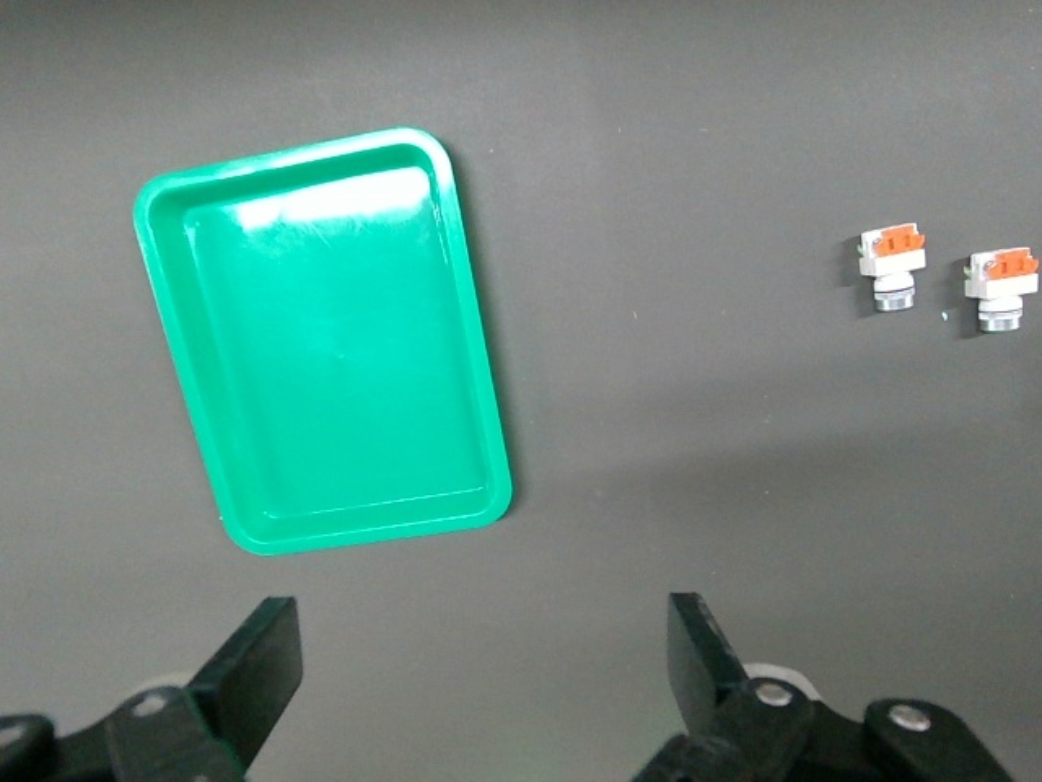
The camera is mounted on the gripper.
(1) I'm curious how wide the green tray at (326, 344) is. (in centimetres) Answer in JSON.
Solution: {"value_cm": 26.2}
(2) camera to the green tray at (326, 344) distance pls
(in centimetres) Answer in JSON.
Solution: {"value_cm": 54.7}
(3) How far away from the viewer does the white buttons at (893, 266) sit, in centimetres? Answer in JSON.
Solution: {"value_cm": 47.9}
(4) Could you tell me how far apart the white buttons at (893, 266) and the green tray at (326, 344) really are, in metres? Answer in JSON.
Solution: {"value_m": 0.462}
